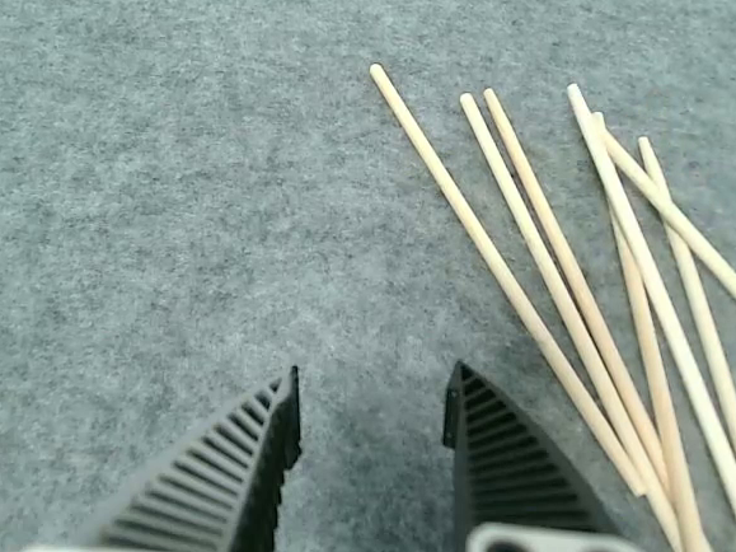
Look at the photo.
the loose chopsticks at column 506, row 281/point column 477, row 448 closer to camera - Point column 477, row 448.
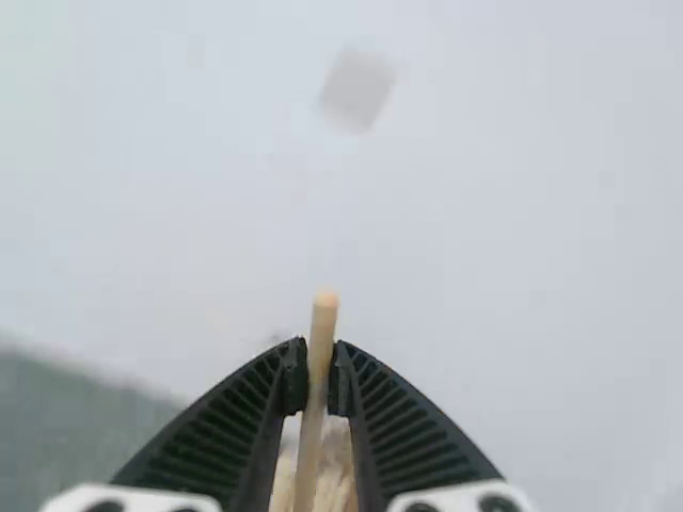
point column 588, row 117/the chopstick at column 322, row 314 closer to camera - The chopstick at column 322, row 314.
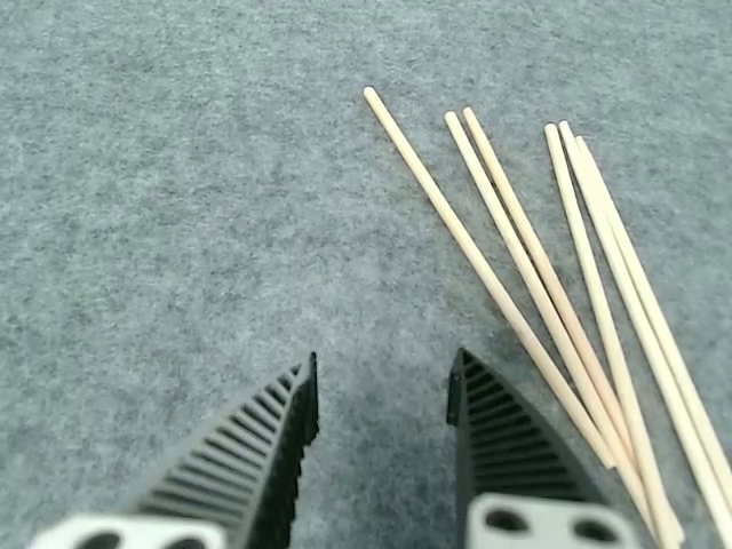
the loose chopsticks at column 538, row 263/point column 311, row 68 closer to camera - The loose chopsticks at column 538, row 263.
